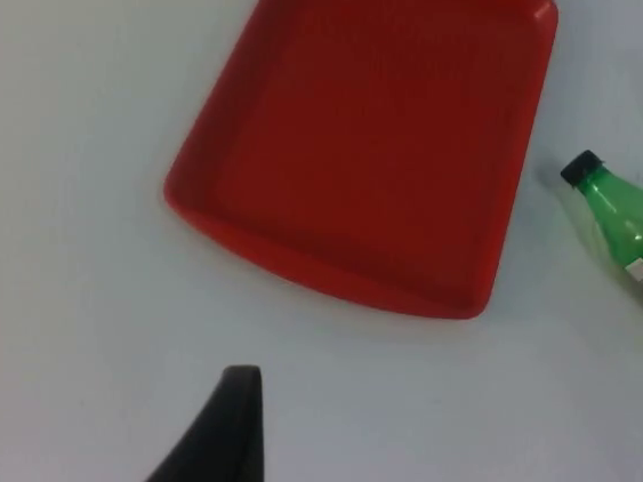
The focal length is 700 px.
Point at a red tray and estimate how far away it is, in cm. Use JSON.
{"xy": [350, 159], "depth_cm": 56.0}
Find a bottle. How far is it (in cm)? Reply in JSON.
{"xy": [613, 199], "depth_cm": 52.8}
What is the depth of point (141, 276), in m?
0.497
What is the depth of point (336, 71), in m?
0.597
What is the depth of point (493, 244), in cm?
53.6
